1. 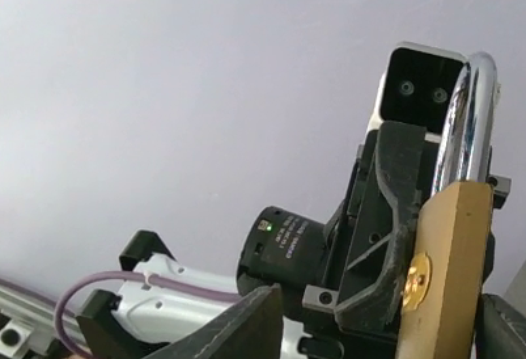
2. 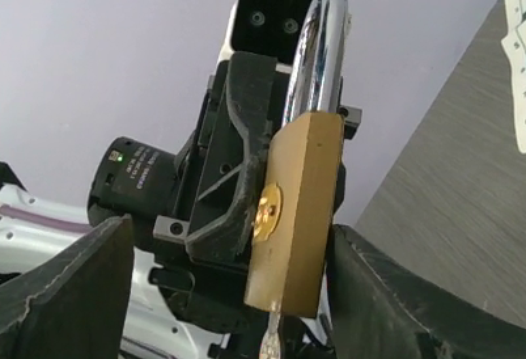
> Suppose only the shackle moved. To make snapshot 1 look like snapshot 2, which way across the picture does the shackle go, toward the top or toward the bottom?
toward the top
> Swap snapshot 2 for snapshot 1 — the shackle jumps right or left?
right
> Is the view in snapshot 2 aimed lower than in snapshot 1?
yes
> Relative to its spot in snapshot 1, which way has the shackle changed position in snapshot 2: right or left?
left
